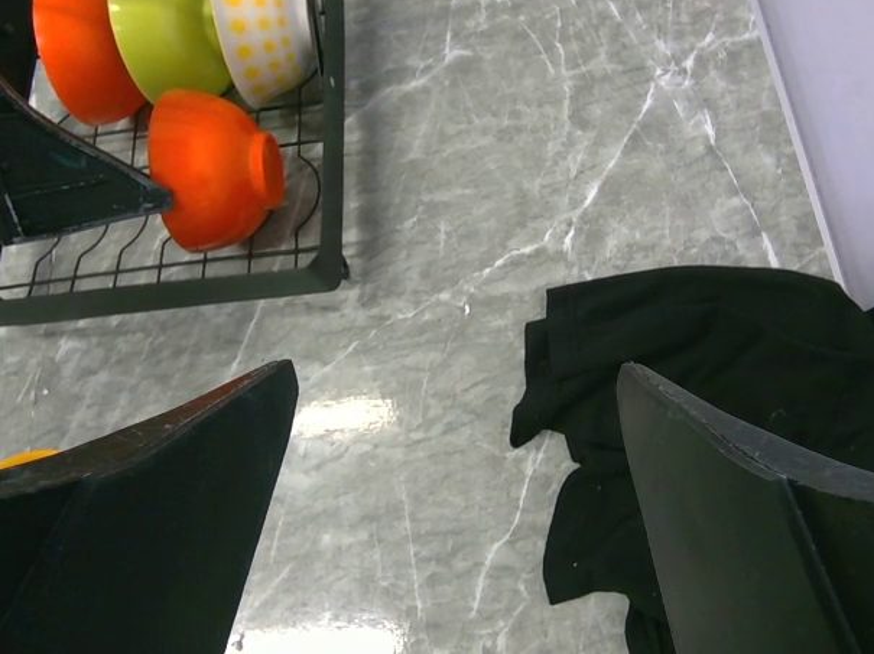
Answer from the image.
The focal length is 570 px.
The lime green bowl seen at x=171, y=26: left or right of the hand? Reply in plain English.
Left, judging by the image.
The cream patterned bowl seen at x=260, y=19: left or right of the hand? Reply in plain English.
Left, judging by the image.
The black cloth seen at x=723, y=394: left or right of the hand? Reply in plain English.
Right, judging by the image.
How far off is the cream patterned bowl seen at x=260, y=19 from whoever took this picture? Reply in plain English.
Its depth is about 38.5 cm.
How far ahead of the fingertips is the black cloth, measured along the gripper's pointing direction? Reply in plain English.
Looks like 10.7 cm.
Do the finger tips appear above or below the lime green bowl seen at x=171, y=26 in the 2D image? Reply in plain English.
The finger tips appear below the lime green bowl seen at x=171, y=26 in the 2D image.
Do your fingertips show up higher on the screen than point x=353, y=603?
Yes.
